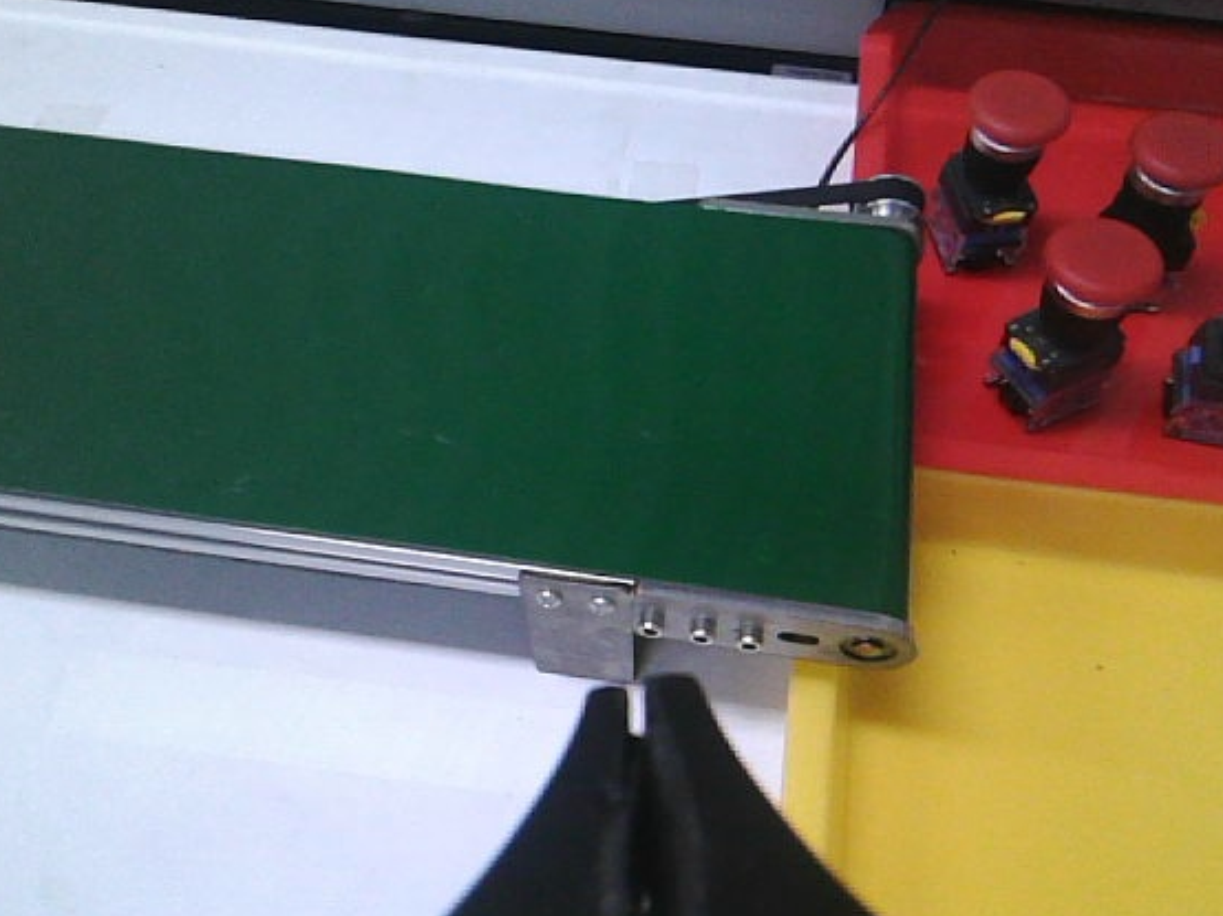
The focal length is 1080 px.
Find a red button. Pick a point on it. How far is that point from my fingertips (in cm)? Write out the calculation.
Where the fingertips would meet: at (661, 769), depth ≈ 11.7 cm
Red button: at (1021, 109), depth ≈ 40.7 cm
Forward = object depth - fingertip depth = 40.7 - 11.7 = 29.0 cm
Right of the fingertips ≈ 14.1 cm
Down from the fingertips ≈ -16.7 cm
Straight-line distance = sqrt(forward^2 + right^2 + down^2) = sqrt(29.0^2 + 14.1^2 + (-16.7)^2) = 36.3 cm
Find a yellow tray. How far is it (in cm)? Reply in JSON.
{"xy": [1089, 804], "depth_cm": 34.3}
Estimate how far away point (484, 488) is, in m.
0.327
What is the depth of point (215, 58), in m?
0.537
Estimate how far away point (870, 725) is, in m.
0.358
